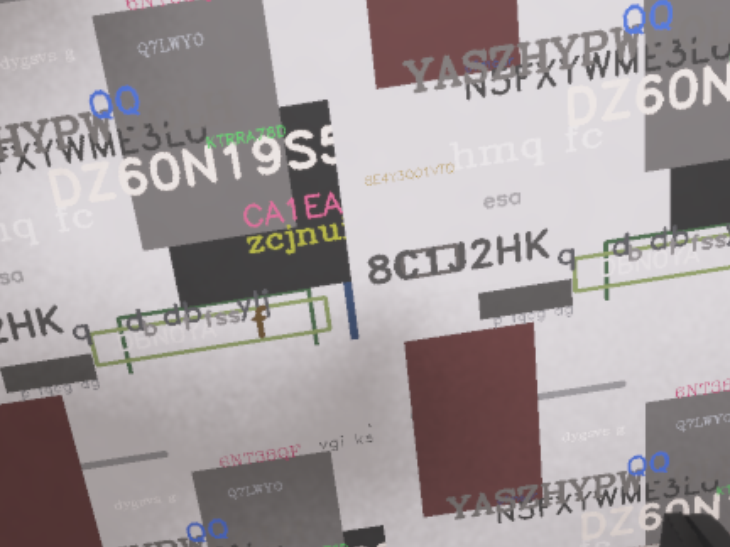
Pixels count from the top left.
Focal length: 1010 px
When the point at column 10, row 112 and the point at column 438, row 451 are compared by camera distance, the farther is the point at column 438, row 451.
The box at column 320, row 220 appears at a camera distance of 0.206 m.
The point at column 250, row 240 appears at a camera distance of 0.206 m.
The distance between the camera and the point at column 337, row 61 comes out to 0.193 m.
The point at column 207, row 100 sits 0.193 m from the camera.
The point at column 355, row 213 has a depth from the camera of 0.206 m.
